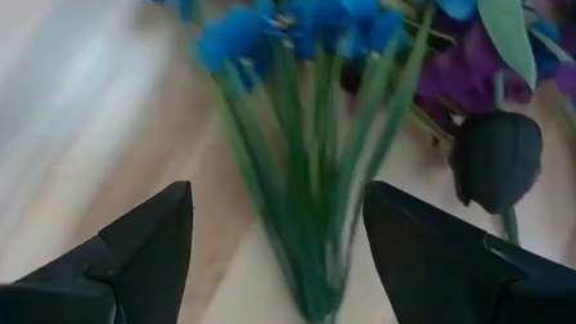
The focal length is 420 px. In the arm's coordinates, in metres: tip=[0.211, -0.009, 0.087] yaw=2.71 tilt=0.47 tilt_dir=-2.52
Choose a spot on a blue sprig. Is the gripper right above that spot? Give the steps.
Blue sprig: pixel (320, 17)
Spot straight below the gripper: (212, 180)
Gap right in the picture ≈ 0.036 m
Gap up in the picture ≈ 0.070 m
Picture right, in the arm's axes = (cos(yaw), sin(yaw)) = (cos(2.71), sin(2.71)) = (-0.908, 0.418)
Picture up, in the arm's axes = (-sin(yaw), cos(yaw)) = (-0.418, -0.908)
Move = gap right × picture right + gap up × picture up = 0.036 × (-0.908, 0.418) + 0.070 × (-0.418, -0.908) = (-0.062, -0.049) m
Target = tip + move = (0.211, -0.009) + (-0.062, -0.049) = (0.149, -0.058) m
Length of the move = √((-0.062)² + (-0.049)²) = 0.079 m
Lined up (within 0.02 m)? 0.079 ≥ 0.02, so no
